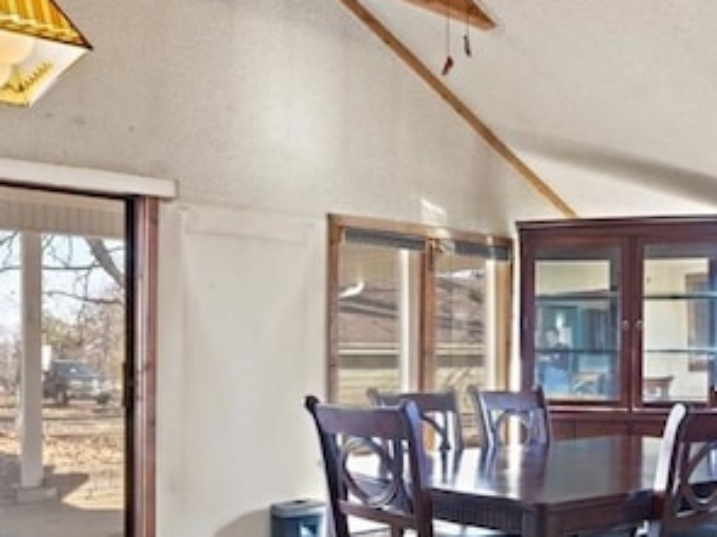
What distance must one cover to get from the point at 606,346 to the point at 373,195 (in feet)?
5.52

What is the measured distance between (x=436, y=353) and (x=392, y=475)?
2959 millimetres

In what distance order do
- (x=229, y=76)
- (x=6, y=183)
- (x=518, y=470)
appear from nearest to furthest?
(x=518, y=470) → (x=6, y=183) → (x=229, y=76)

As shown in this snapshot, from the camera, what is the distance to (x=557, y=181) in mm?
5813

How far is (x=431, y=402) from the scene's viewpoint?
3580 mm

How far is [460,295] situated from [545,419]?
6.30 feet

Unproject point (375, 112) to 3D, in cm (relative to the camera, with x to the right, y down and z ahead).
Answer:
(10, -91, 523)

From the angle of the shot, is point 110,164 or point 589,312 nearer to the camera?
point 110,164

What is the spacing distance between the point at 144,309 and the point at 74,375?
48 centimetres

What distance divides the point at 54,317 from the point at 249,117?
1.48m

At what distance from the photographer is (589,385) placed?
5.20 meters

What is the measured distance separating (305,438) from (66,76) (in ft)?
7.32

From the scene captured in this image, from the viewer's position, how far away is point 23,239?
4.10m

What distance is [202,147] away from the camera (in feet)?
14.8

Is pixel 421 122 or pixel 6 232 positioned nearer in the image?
pixel 6 232

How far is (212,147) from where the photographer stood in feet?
15.0

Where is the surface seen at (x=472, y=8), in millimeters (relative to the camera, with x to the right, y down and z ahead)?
(592, -1333, 4636)

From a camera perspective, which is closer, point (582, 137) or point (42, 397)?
point (42, 397)

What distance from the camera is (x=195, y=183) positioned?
14.7 feet

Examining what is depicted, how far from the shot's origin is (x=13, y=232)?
4.07 metres

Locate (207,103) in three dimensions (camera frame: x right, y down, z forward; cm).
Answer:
(-79, -84, 456)

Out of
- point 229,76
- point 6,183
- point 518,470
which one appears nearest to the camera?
point 518,470

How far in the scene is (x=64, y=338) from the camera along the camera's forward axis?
4176 millimetres
